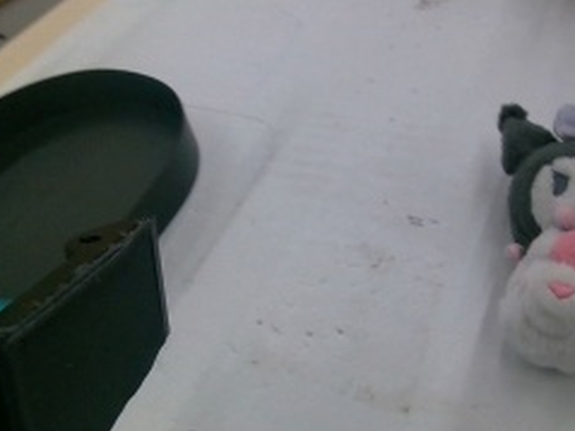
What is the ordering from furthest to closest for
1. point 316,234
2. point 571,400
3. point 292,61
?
point 292,61
point 316,234
point 571,400

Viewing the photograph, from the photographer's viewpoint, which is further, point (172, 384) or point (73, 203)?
point (73, 203)

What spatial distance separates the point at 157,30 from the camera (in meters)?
0.45

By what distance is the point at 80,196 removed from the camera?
330 millimetres

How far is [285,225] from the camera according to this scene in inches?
11.29

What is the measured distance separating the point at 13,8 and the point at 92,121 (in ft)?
6.93

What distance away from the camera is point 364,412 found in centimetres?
21.4

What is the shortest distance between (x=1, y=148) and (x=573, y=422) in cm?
36.7

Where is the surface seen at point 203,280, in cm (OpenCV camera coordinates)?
(-4.1, 3.3, 27.4)

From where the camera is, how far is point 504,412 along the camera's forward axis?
0.20 meters

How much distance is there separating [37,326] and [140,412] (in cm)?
18.9

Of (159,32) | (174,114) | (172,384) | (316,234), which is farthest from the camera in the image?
(159,32)

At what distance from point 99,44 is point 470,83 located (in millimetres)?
296

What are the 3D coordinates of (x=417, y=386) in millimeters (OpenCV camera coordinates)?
(55, 72, 216)

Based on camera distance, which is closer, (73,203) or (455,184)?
(455,184)

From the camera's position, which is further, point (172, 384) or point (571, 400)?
point (172, 384)

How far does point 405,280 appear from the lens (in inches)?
9.84

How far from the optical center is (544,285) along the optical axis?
0.580ft

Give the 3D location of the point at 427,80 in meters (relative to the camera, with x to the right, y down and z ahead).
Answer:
(0.095, -0.092, 0.345)

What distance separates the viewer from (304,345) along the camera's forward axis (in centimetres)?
23.9

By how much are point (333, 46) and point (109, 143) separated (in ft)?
0.56

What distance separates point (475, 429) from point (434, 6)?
32.8 centimetres

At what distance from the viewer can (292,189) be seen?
0.30m
